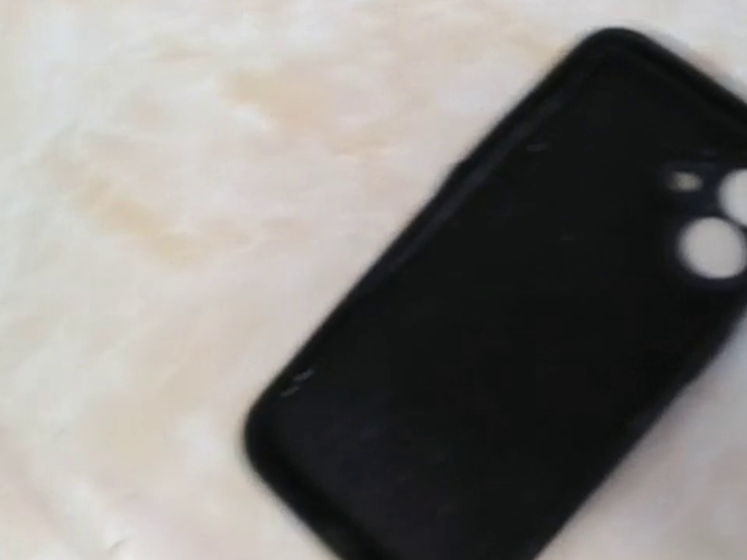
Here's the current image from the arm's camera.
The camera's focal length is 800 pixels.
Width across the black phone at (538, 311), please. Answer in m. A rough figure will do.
0.08 m.
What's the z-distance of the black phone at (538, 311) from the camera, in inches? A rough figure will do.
7 in.
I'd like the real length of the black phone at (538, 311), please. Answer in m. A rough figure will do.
0.16 m.
